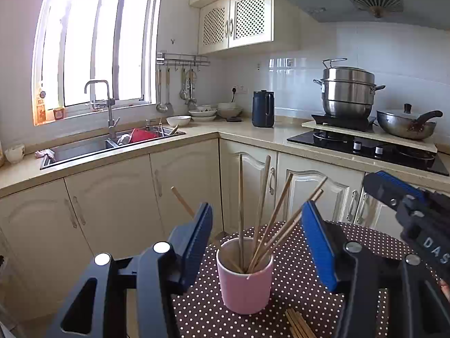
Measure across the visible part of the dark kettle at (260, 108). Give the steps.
Physical span ≈ 14.1 cm
Edge pixels: (251, 108), (274, 109)
Span in pixels = √((274 − 251)² + (109 − 108)²) = 23 px
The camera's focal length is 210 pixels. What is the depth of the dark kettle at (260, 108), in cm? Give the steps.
Distance from the camera = focal length × physical span ÷ span in pixels = 210 × 14.1 ÷ 23 = 128.7 cm
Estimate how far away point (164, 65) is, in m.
1.350
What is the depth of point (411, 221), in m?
0.095
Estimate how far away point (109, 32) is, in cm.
101.5
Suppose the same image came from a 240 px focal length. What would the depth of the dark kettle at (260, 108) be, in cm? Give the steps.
Distance from the camera = focal length × physical span ÷ span in pixels = 240 × 14.1 ÷ 23 = 147.1 cm
